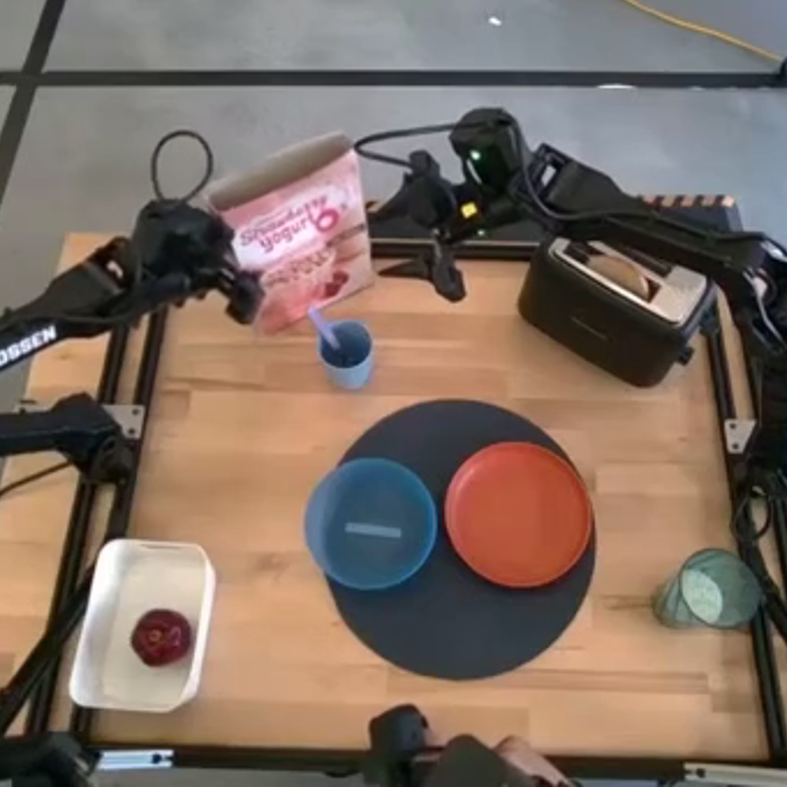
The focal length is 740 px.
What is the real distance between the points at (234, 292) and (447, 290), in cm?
28.1
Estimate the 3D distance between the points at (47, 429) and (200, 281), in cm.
24.9
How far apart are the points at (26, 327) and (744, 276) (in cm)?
70.6
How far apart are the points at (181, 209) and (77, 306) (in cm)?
15.9
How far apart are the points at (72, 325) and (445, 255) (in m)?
0.412
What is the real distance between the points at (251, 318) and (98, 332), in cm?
19.4
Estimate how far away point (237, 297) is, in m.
0.927
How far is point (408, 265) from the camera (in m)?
0.866
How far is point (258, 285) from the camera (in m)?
0.929
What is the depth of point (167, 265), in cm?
82.7
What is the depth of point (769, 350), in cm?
73.9
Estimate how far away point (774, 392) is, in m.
0.828
